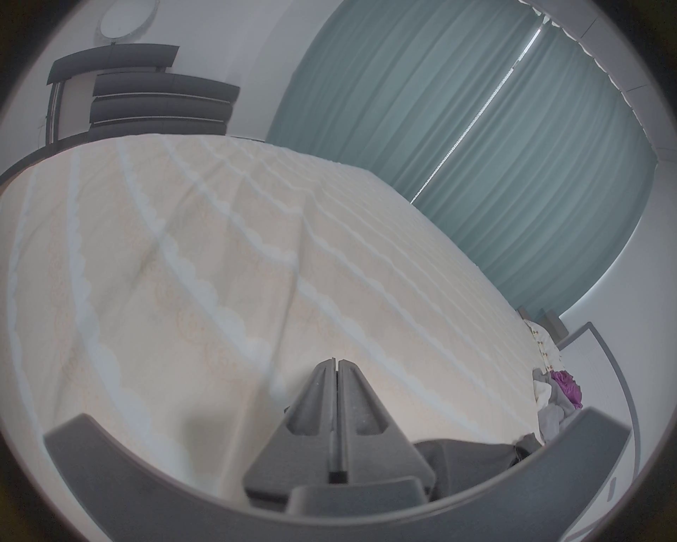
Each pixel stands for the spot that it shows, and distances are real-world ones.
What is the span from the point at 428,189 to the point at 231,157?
131.8 centimetres

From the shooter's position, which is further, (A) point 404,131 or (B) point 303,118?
(B) point 303,118

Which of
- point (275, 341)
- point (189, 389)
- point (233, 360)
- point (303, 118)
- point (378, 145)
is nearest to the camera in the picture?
point (189, 389)

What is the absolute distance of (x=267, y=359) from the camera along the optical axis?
10.3 centimetres

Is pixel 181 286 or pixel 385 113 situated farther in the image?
pixel 385 113

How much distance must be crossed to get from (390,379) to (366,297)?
86 mm

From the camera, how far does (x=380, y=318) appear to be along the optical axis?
7.32 inches

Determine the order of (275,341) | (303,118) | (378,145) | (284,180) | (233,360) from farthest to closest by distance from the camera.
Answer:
(303,118) > (378,145) > (284,180) > (275,341) > (233,360)

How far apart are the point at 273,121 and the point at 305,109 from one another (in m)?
0.44

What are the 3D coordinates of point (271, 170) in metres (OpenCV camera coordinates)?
(-0.123, -0.184, 0.299)

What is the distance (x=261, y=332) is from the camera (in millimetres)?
112

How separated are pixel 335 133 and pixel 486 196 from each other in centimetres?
129.4

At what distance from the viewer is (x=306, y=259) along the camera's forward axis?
0.608 feet

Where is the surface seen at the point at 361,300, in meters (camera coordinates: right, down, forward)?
(0.024, 0.030, 0.189)

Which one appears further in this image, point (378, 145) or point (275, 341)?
point (378, 145)

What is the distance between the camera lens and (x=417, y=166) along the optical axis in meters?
1.16

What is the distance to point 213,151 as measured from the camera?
24.5 centimetres

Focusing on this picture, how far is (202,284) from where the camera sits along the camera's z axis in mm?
111

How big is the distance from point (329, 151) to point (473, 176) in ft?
3.84

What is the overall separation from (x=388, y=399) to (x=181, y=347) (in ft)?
0.49

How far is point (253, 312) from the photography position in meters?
0.12

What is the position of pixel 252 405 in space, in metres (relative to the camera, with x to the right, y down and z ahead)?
(-0.047, 0.074, 0.081)

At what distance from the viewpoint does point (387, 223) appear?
431mm
